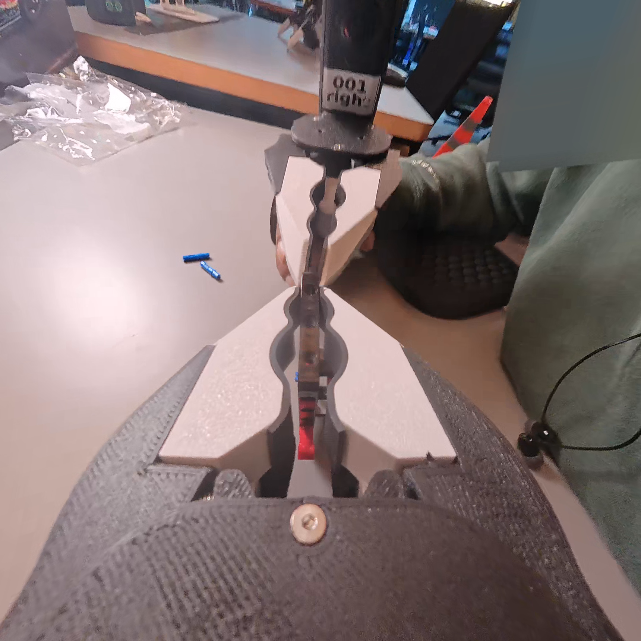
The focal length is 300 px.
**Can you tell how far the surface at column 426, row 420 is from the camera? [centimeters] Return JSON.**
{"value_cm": 7}

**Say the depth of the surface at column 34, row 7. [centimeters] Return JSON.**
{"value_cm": 38}

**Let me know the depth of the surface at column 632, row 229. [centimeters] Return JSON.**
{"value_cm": 21}

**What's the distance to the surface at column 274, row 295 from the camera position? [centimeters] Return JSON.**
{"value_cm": 27}

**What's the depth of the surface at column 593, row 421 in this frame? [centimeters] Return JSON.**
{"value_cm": 20}

